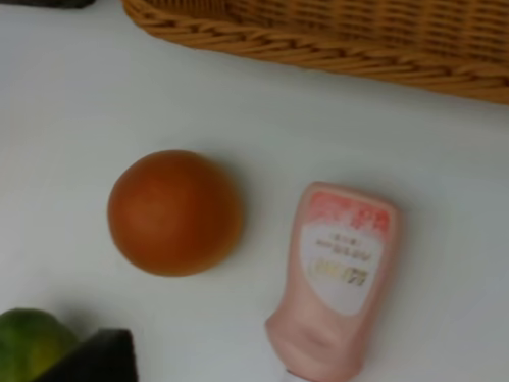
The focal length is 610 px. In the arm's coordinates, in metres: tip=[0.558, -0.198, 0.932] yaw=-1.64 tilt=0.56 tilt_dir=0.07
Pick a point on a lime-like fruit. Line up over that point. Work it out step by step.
Lime-like fruit: pixel (26, 348)
Spot straight below the gripper: (366, 322)
Offset right in the picture ≈ -0.166 m
Offset up in the picture ≈ -0.010 m
Picture right, in the arm's axes = (cos(yaw), sin(yaw)) = (cos(-1.64), sin(-1.64)) = (-0.069, -0.998)
Picture up, in the arm's axes = (-sin(yaw), cos(yaw)) = (0.998, -0.069)
Move = offset right * picture right + offset up * picture up = -0.166 * (-0.069, -0.998) + (-0.010) * (0.998, -0.069) = (0.001, 0.166) m
New position = tip + move = (0.558, -0.198) + (0.001, 0.166) = (0.559, -0.032) m
Length of the move = sqrt(0.001^2 + 0.166^2) = 0.166 m
Lined up before the move (within 0.02 m)? 0.166 >= 0.02, so no
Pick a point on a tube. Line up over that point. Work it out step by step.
Tube: pixel (338, 276)
Spot straight below the gripper: (366, 322)
Offset right in the picture ≈ -0.014 m
Offset up in the picture ≈ 0.023 m
Picture right, in the arm's axes = (cos(yaw), sin(yaw)) = (cos(-1.64), sin(-1.64)) = (-0.069, -0.998)
Picture up, in the arm's axes = (-sin(yaw), cos(yaw)) = (0.998, -0.069)
Move = offset right * picture right + offset up * picture up = -0.014 * (-0.069, -0.998) + 0.023 * (0.998, -0.069) = (0.024, 0.012) m
New position = tip + move = (0.558, -0.198) + (0.024, 0.012) = (0.582, -0.186) m
Length of the move = sqrt(0.024^2 + 0.012^2) = 0.027 m
Lined up before the move (within 0.02 m)? 0.027 >= 0.02, so no
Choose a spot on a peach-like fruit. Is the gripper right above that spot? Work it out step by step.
Peach-like fruit: pixel (175, 211)
Spot straight below the gripper: (366, 322)
Offset right in the picture ≈ -0.094 m
Offset up in the picture ≈ 0.056 m
Picture right, in the arm's axes = (cos(yaw), sin(yaw)) = (cos(-1.64), sin(-1.64)) = (-0.069, -0.998)
Picture up, in the arm's axes = (-sin(yaw), cos(yaw)) = (0.998, -0.069)
Move = offset right * picture right + offset up * picture up = -0.094 * (-0.069, -0.998) + 0.056 * (0.998, -0.069) = (0.062, 0.090) m
New position = tip + move = (0.558, -0.198) + (0.062, 0.090) = (0.620, -0.108) m
Length of the move = sqrt(0.062^2 + 0.090^2) = 0.109 m
Lined up (within 0.02 m)? 0.109 >= 0.02, so no
